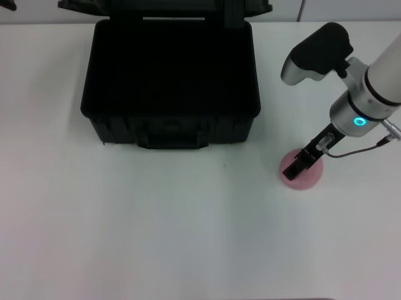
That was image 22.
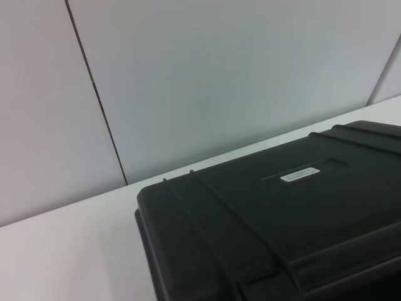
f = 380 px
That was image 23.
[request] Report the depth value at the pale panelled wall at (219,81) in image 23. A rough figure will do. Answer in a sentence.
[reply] Seen from the camera, the pale panelled wall at (219,81) in image 23 lies at a depth of 44 cm.
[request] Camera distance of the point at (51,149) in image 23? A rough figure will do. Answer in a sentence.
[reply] Measured from the camera, the point at (51,149) in image 23 is 41 cm away.
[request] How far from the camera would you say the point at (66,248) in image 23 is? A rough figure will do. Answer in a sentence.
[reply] The distance from the camera to the point at (66,248) in image 23 is 42 cm.
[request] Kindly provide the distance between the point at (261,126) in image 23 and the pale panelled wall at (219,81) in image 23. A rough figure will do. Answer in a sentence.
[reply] From the point at (261,126) in image 23 to the pale panelled wall at (219,81) in image 23 it is 12 cm.
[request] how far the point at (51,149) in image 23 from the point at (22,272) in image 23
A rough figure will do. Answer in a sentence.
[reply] Measured point to point, the point at (51,149) in image 23 and the point at (22,272) in image 23 are 13 cm apart.
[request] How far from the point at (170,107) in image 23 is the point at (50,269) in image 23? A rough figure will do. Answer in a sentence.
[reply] The point at (170,107) in image 23 lies at a distance from the point at (50,269) in image 23 of about 21 cm.
